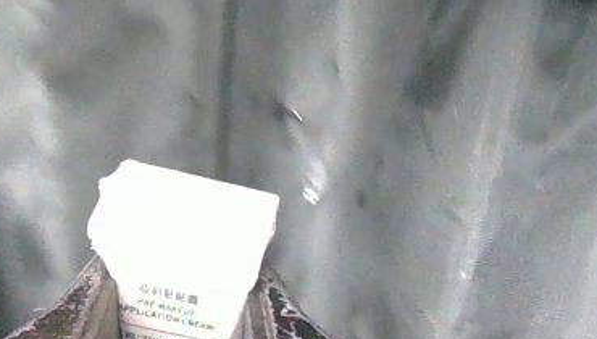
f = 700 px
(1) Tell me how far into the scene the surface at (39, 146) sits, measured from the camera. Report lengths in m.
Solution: 0.248 meters
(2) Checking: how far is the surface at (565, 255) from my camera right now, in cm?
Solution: 25.8 centimeters
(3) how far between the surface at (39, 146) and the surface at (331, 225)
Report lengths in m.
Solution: 0.128 meters
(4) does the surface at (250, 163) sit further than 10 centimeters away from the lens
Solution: yes
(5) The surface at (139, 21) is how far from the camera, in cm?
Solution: 24.4 centimeters
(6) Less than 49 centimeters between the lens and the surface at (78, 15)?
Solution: yes
